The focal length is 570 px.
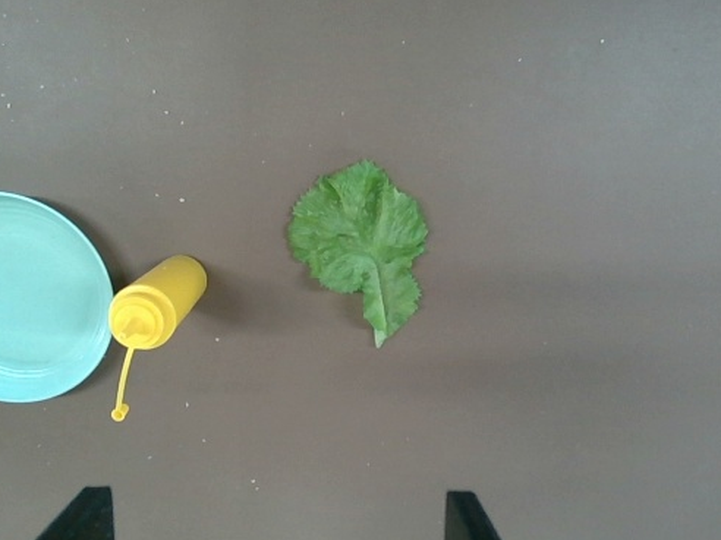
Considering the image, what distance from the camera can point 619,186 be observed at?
21.26 inches

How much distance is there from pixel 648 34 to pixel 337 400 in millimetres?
433

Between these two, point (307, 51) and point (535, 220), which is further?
point (535, 220)

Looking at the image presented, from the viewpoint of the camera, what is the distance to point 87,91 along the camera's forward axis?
48.4 cm

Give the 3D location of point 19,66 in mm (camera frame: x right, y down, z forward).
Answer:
(-294, -176, 475)

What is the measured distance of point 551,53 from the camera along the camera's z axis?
0.512 m

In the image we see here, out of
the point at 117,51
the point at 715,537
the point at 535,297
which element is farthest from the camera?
the point at 715,537

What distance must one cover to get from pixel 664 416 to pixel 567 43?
14.98 inches

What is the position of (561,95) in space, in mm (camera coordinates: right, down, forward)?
(177, -153, 520)

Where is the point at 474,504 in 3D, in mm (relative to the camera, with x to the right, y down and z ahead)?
(28, 58, 138)

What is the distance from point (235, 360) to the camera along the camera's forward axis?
545 mm

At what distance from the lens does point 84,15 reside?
0.472 metres

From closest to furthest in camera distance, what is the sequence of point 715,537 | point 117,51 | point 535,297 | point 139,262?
point 117,51
point 139,262
point 535,297
point 715,537

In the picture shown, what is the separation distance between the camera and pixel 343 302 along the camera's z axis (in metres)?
0.542

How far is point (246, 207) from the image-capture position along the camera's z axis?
0.516m

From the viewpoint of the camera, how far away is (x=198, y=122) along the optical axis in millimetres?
497

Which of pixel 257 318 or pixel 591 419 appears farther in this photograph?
pixel 591 419

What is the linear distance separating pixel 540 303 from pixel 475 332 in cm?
6.7

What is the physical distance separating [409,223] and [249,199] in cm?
14.6

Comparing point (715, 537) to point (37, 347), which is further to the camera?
point (715, 537)

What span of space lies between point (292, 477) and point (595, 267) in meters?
0.366

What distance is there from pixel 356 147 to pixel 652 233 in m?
0.290

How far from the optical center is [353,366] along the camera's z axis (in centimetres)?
55.6
